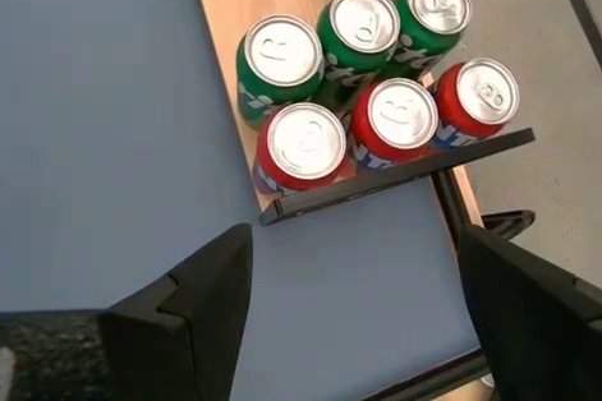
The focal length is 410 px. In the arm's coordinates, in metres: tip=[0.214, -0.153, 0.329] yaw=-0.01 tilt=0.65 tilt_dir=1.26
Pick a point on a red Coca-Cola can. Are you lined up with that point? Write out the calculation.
Red Coca-Cola can: at (301, 137)
Where the gripper would land if lowered straight down: (263, 270)
Offset right in the picture: about 0.009 m
Offset up in the picture: about 0.086 m
Picture right, in the arm's axes = (cos(yaw), sin(yaw)) = (cos(-0.01), sin(-0.01)) = (1.000, -0.010)
Picture up, in the arm's axes = (-sin(yaw), cos(yaw)) = (0.010, 1.000)
Move = offset right * picture right + offset up * picture up = 0.009 * (1.000, -0.010) + 0.086 * (0.010, 1.000) = (0.010, 0.086) m
Goal = tip + move = (0.214, -0.153) + (0.010, 0.086) = (0.224, -0.067) m
Distance to move = sqrt(0.010^2 + 0.086^2) = 0.087 m
Lined up (within 0.02 m)? 0.087 >= 0.02, so no
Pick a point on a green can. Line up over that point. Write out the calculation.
Green can: at (279, 49)
Where the gripper would land if lowered straight down: (263, 270)
Offset right in the picture: about -0.008 m (measured in the arm's xy plane; from this camera angle, the point appears right of the landing spot)
Offset up in the picture: about 0.152 m
Picture right, in the arm's axes = (cos(yaw), sin(yaw)) = (cos(-0.01), sin(-0.01)) = (1.000, -0.010)
Picture up, in the arm's axes = (-sin(yaw), cos(yaw)) = (0.010, 1.000)
Move = offset right * picture right + offset up * picture up = -0.008 * (1.000, -0.010) + 0.152 * (0.010, 1.000) = (-0.006, 0.152) m
Goal = tip + move = (0.214, -0.153) + (-0.006, 0.152) = (0.208, -0.001) m
Distance to move = sqrt((-0.006)^2 + 0.152^2) = 0.152 m
Already lined up (within 0.02 m)? 0.152 >= 0.02, so no
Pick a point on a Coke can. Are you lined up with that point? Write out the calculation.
Coke can: at (474, 90)
Where the gripper would land if lowered straight down: (263, 270)
Offset right in the picture: about 0.146 m
Offset up in the picture: about 0.134 m
Picture right, in the arm's axes = (cos(yaw), sin(yaw)) = (cos(-0.01), sin(-0.01)) = (1.000, -0.010)
Picture up, in the arm's axes = (-sin(yaw), cos(yaw)) = (0.010, 1.000)
Move = offset right * picture right + offset up * picture up = 0.146 * (1.000, -0.010) + 0.134 * (0.010, 1.000) = (0.147, 0.133) m
Goal = tip + move = (0.214, -0.153) + (0.147, 0.133) = (0.361, -0.020) m
Distance to move = sqrt(0.147^2 + 0.133^2) = 0.198 m
Lined up (within 0.02 m)? 0.198 >= 0.02, so no
